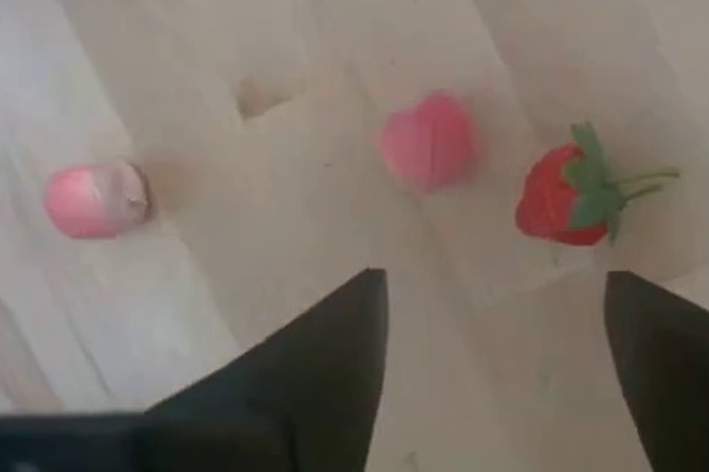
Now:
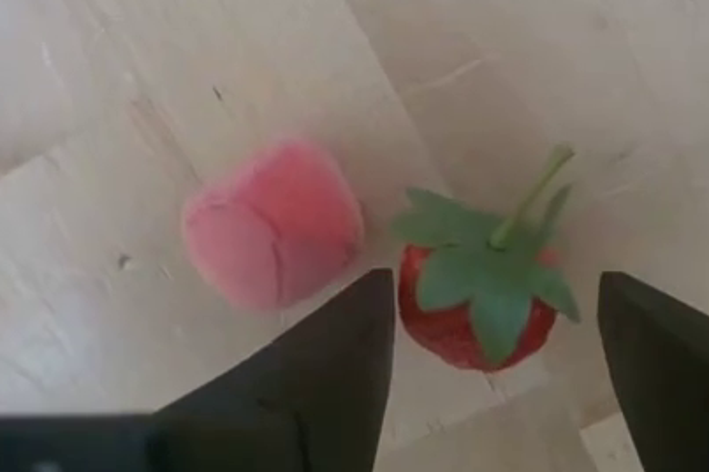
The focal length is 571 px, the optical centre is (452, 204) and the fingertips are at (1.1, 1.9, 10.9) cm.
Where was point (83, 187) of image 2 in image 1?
[311, 119]
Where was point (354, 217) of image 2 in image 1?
[476, 137]
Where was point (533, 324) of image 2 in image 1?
[594, 230]
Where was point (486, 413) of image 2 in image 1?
[549, 283]
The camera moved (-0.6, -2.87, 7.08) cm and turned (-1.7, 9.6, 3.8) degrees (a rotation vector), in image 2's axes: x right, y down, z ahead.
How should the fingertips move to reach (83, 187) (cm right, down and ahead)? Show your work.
Same point in image 1: (311, 119)
Lens distortion: small
Corrected for the turn = (311, 119) rotated by (1.7, -9.6, -3.8) degrees = (197, 109)
Parallax in x = 197 − 83 = 114 px
Pixels from centre = 197 − 452 = -255 px
Depth = (focal length × move right − pixels from centre × move ahead) ÷ parallax = (571 × (-0.6) − (-255) × 7.08) ÷ 114 = (-342.6 − (-1805.4)) ÷ 114 = 1462.8 ÷ 114 = 12.8 cm
Right of the camera = (x − centre x) × depth ÷ focal length = (83 − 452) × 12.8 ÷ 571 = -8.3 cm
Down from the camera = (y − centre y) × depth ÷ focal length = (187 − 204) × 12.8 ÷ 571 = -0.4 cm
Offset = (right, down, depth) − fingertips = (-8.3, -0.4, 12.8) − (1.1, 1.9, 10.9) = (-9.4, -2.3, 1.9) cm
Is that point where the fingertips would close? no
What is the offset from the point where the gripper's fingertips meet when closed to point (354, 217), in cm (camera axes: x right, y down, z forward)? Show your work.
Same point in image 1: (476, 137)
Lens distortion: small
Corrected for the turn = (476, 137) rotated by (1.7, -9.6, -3.8) degrees = (375, 121)
Parallax in y = 121 − 217 = -96 px
Pixels from centre = 121 − 204 = -83 px
Depth = (focal length × move down − pixels from centre × move ahead) ÷ parallax = (571 × (-2.87) − (-83) × 7.08) ÷ (-96) = (-1638.77 − (-587.64)) ÷ (-96) = -1051.13 ÷ (-96) = 10.9 cm
Right of the camera = (x − centre x) × depth ÷ focal length = (354 − 452) × 10.9 ÷ 571 = -1.9 cm
Down from the camera = (y − centre y) × depth ÷ focal length = (217 − 204) × 10.9 ÷ 571 = 0.2 cm
Offset = (right, down, depth) − fingertips = (-1.9, 0.2, 10.9) − (1.1, 1.9, 10.9) = (-3.0, -1.7, 0.0) cm
Is that point where the fingertips would close? maybe
